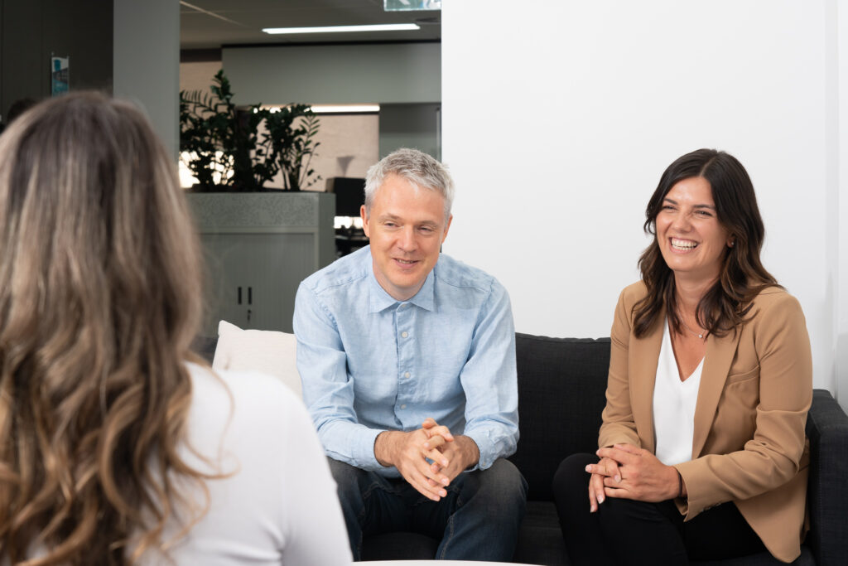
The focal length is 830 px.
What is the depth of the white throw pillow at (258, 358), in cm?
253.9
